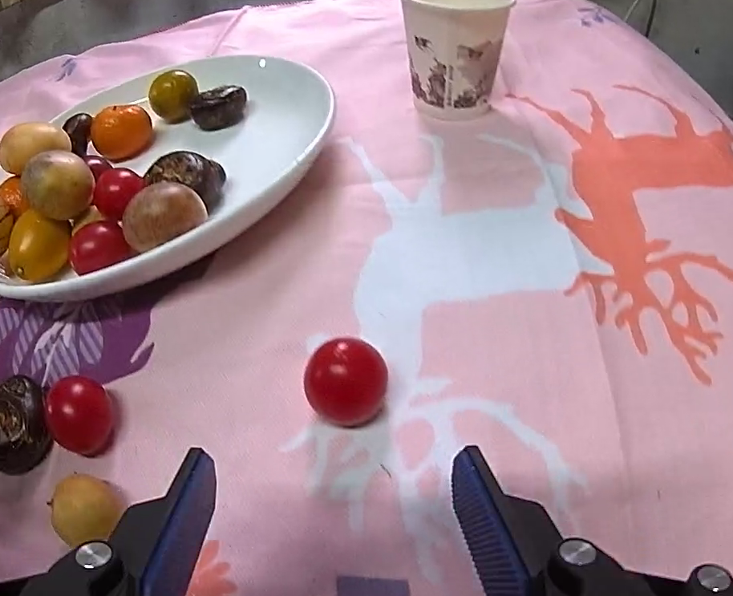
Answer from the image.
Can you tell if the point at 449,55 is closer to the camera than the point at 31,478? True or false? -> false
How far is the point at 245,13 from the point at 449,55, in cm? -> about 33.3 cm
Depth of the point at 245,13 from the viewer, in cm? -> about 48.1 cm
